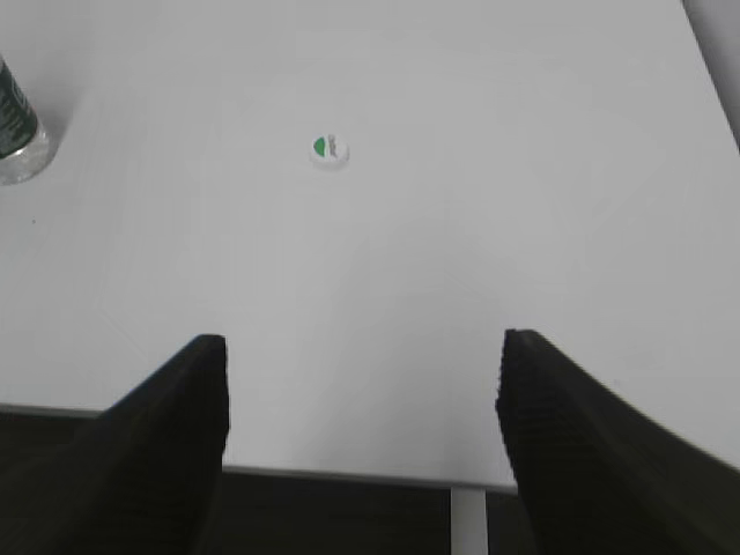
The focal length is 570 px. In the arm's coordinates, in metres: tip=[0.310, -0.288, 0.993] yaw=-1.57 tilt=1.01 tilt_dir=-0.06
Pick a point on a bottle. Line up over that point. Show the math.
Bottle: at (27, 153)
Spot straight below the gripper: (323, 530)
Error right in the image: about -0.222 m
Error up in the image: about 0.249 m
Image right, in the arm's axes = (cos(yaw), sin(yaw)) = (cos(-1.57), sin(-1.57)) = (0.001, -1.000)
Image up, in the arm's axes = (-sin(yaw), cos(yaw)) = (1.000, 0.001)
Move = error right * image right + error up * image up = -0.222 * (0.001, -1.000) + 0.249 * (1.000, 0.001) = (0.249, 0.222) m
New position = tip + move = (0.310, -0.288) + (0.249, 0.222) = (0.559, -0.066) m
Length of the move = sqrt(0.249^2 + 0.222^2) = 0.334 m
Already lined up (within 0.02 m)? 0.334 >= 0.02, so no
